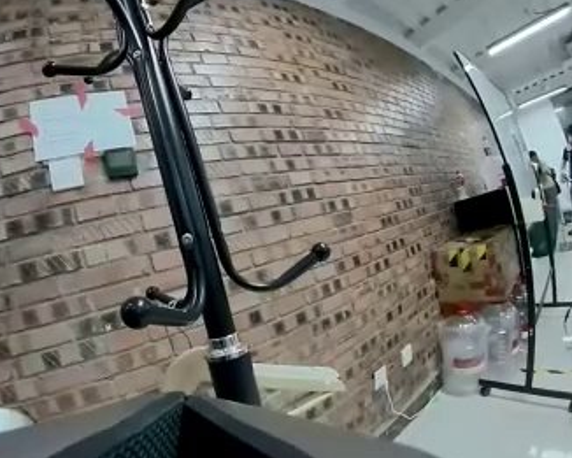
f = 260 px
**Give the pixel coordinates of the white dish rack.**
can't see any white dish rack

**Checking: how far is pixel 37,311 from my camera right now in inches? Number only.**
16.3

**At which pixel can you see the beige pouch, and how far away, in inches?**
not in frame

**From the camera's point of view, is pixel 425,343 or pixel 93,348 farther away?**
pixel 425,343

